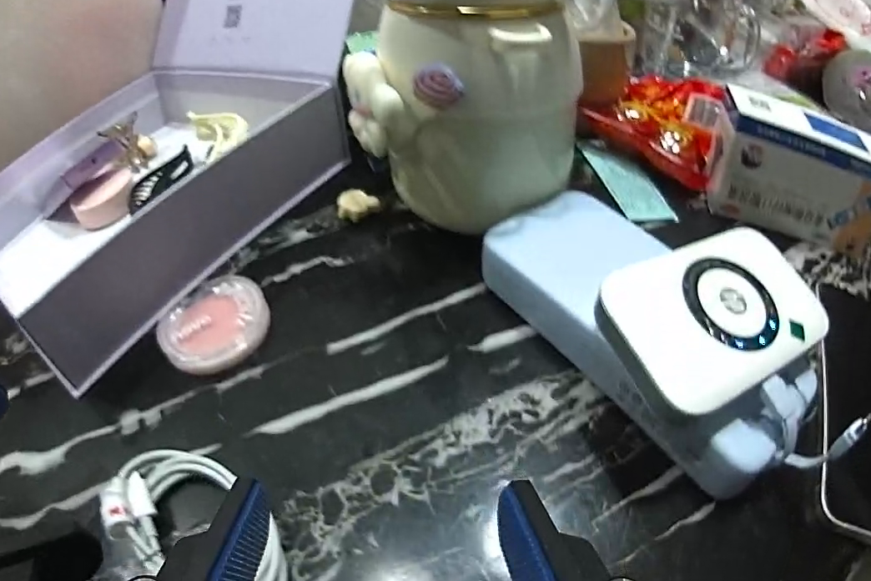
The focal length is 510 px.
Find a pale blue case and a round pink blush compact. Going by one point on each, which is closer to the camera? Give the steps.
Pale blue case: at (549, 259), depth ~ 20.5 cm
Round pink blush compact: at (215, 330), depth ~ 23.1 cm
Comparison: 20.5 < 23.1
Closer: pale blue case
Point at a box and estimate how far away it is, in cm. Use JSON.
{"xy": [252, 28], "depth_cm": 30.2}
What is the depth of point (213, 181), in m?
0.24
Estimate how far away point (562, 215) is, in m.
0.22
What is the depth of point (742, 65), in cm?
33.1
